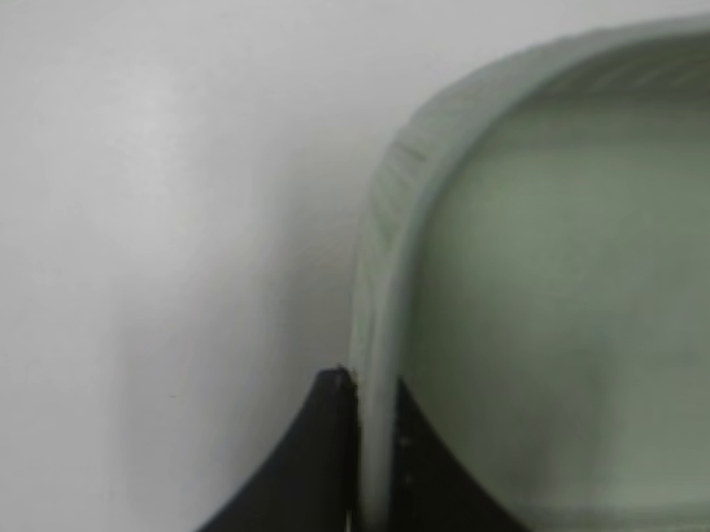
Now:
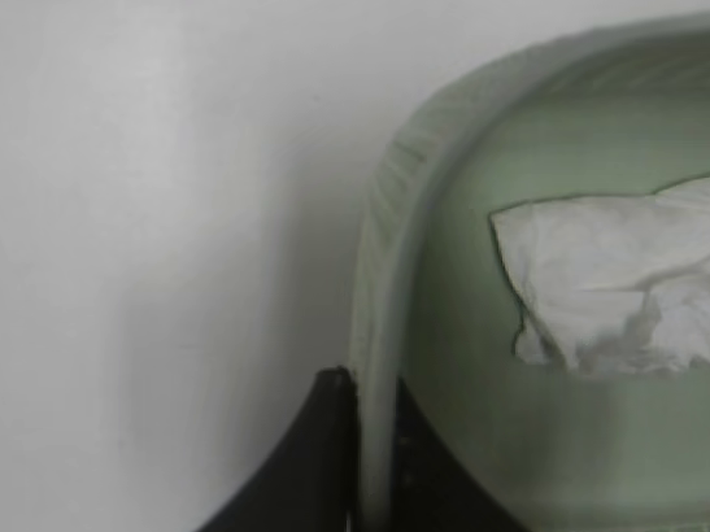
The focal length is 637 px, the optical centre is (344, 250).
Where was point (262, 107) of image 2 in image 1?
[259, 164]
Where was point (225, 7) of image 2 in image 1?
[223, 71]
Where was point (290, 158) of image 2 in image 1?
[285, 213]
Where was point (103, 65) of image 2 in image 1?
[106, 126]
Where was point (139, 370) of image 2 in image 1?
[136, 421]
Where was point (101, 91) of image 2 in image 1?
[104, 151]
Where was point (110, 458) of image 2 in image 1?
[107, 510]
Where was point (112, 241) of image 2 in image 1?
[112, 295]
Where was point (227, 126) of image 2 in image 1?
[225, 183]
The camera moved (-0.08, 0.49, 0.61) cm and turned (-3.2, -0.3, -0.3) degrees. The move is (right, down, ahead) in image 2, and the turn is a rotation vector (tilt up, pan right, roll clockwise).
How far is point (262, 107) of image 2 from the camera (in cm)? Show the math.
In image 1: (259, 164)
Lens distortion: small
Without the rotation = (259, 164) rotated by (3.2, 0.3, 0.3) degrees = (262, 127)
Shift in y = 127 − 107 = 20 px
Pixels from centre = 127 − 250 = -123 px
Depth = (focal length × move down − pixels from centre × move ahead) / shift = (637 × 0.49 − (-123) × 0.61) / 20 = (312.13 − (-75.03)) / 20 = 387.16 / 20 = 19.4 cm
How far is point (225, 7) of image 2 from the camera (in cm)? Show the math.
In image 1: (223, 71)
Lens distortion: small
Without the rotation = (223, 71) rotated by (3.2, 0.3, 0.3) degrees = (225, 32)
Shift in y = 32 − 7 = 25 px
Pixels from centre = 32 − 250 = -218 px
Depth = (focal length × move down − pixels from centre × move ahead) / shift = (637 × 0.49 − (-218) × 0.61) / 25 = (312.13 − (-132.98)) / 25 = 445.11 / 25 = 17.8 cm
